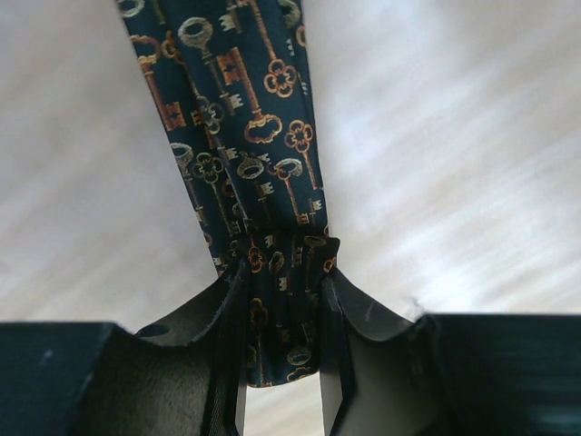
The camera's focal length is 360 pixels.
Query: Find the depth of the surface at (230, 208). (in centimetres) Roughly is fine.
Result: Roughly 14 cm.
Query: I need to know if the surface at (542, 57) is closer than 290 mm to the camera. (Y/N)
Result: Y.
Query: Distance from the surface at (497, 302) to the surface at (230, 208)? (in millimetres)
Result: Roughly 140 mm.
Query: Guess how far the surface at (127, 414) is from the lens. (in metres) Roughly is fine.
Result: Roughly 0.04 m.
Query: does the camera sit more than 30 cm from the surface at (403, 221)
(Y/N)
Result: N.
